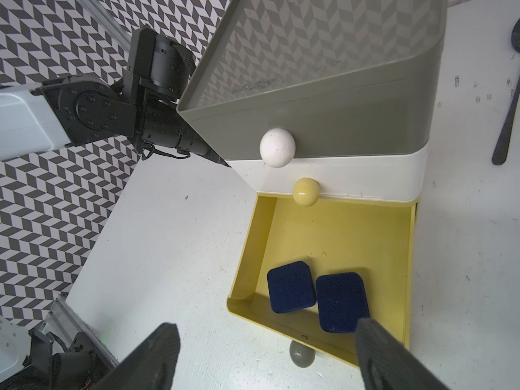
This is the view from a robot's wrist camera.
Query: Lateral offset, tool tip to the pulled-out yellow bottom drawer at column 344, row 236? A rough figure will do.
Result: Right: 11 centimetres
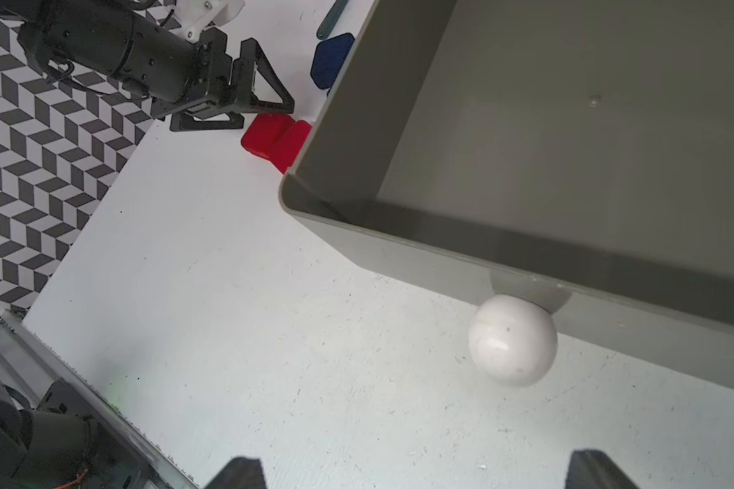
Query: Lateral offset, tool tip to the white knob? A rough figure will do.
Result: Right: 3 centimetres
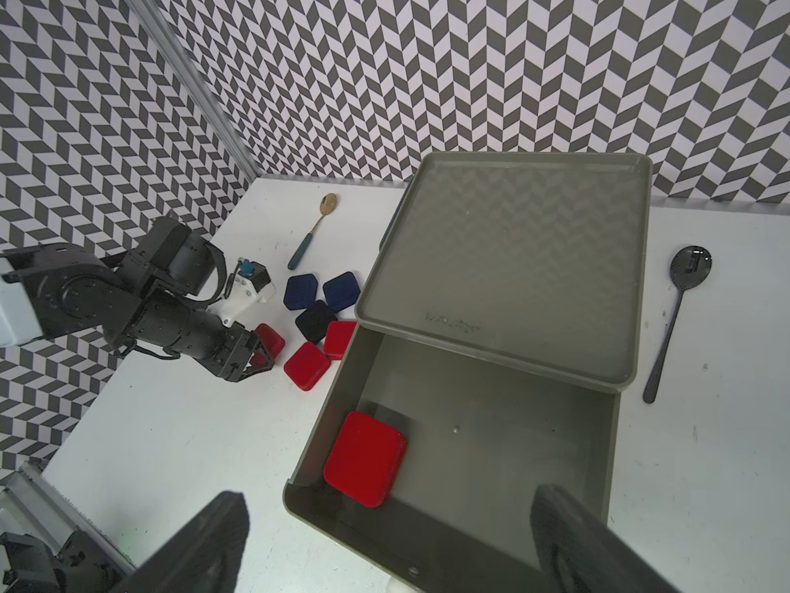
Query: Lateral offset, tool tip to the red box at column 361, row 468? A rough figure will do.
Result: Left: 1 centimetre
